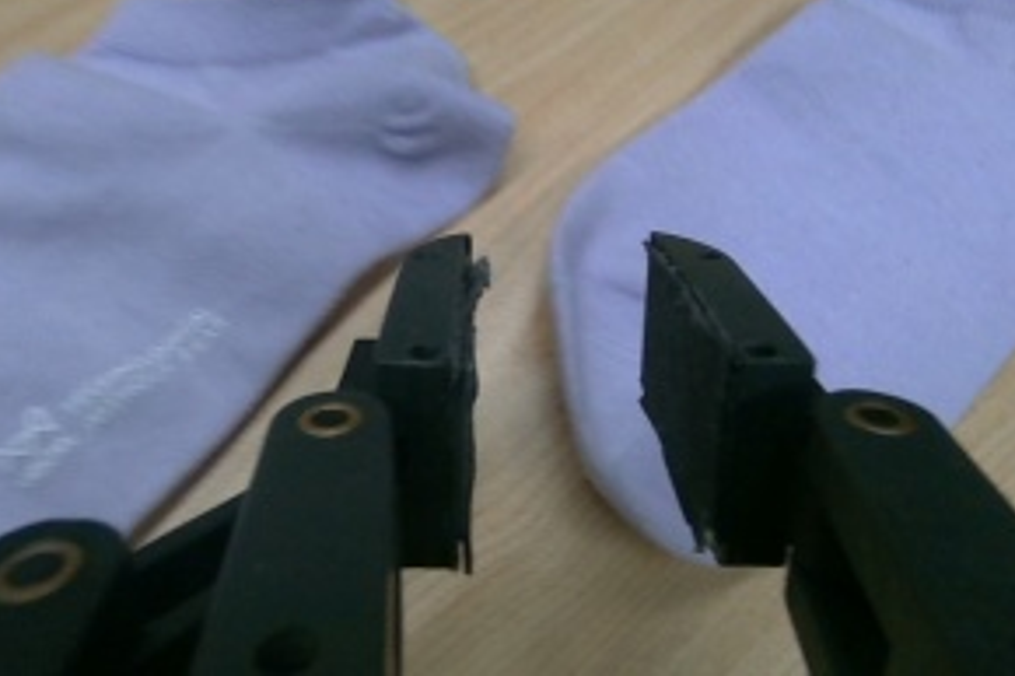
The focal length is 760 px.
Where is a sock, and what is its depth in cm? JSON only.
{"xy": [953, 127], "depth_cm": 17.2}
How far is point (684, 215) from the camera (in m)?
0.160
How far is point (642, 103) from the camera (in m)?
0.173
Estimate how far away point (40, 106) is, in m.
0.147
